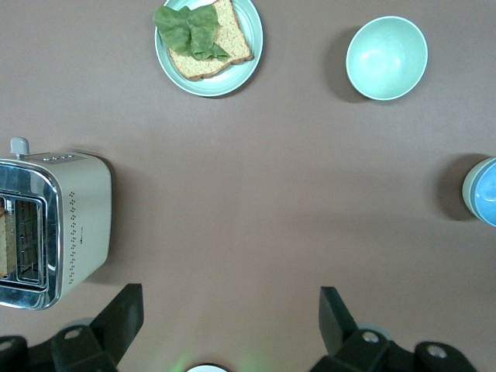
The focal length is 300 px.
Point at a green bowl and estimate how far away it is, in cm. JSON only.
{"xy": [386, 56], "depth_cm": 54.3}
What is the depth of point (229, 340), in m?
0.69
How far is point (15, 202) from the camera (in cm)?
47.3
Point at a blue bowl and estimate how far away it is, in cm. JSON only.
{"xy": [479, 184], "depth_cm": 52.9}
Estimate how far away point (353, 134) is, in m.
0.59
